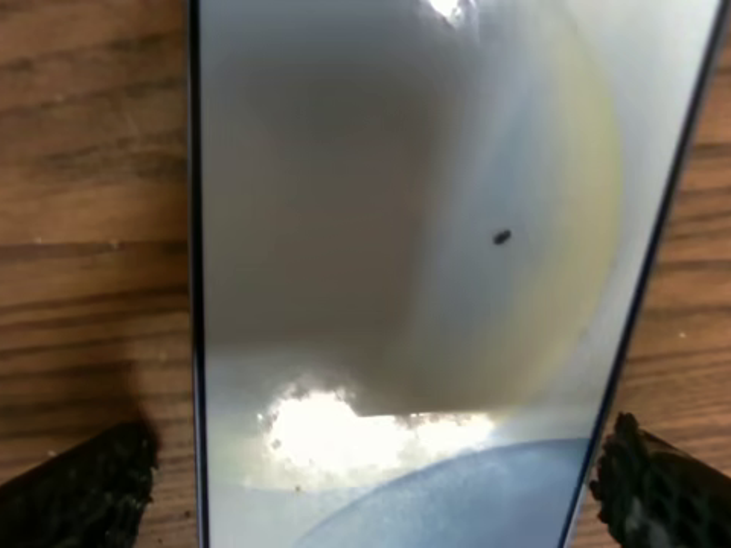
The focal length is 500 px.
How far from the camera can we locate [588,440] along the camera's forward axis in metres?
0.099

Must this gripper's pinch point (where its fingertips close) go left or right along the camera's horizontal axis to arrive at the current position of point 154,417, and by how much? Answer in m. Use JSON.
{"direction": "left", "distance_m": 0.043}

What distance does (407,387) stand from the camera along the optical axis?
3.62 inches

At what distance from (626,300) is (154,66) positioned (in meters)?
0.089

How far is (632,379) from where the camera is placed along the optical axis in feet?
0.322

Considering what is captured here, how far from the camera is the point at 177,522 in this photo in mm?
104

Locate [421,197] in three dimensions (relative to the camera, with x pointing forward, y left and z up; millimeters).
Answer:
(81, -9, 13)

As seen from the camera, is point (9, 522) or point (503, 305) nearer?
point (9, 522)

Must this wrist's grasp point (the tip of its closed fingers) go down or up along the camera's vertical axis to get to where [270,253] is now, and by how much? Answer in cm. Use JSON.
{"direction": "up", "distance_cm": 3.7}

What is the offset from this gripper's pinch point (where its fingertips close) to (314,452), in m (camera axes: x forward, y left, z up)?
(0.001, 0.012, -0.001)

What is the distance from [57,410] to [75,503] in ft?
0.083

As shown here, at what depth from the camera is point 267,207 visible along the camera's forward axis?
0.265ft

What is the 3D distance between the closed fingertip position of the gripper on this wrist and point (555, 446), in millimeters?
36

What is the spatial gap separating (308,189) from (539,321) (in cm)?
4.8

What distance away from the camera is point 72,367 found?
0.090m

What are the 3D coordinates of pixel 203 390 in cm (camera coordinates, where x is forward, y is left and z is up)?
(9.2, 3.0, -2.1)

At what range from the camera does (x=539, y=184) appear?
81 mm

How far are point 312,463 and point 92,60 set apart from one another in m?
0.078

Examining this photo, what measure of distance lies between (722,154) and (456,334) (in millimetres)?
56

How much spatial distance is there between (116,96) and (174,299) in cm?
3.3

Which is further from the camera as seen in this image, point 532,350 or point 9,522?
point 532,350

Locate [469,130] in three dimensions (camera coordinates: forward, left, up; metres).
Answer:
(0.077, -0.016, 0.023)

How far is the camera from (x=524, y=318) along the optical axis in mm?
89

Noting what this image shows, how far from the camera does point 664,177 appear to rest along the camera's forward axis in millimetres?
83
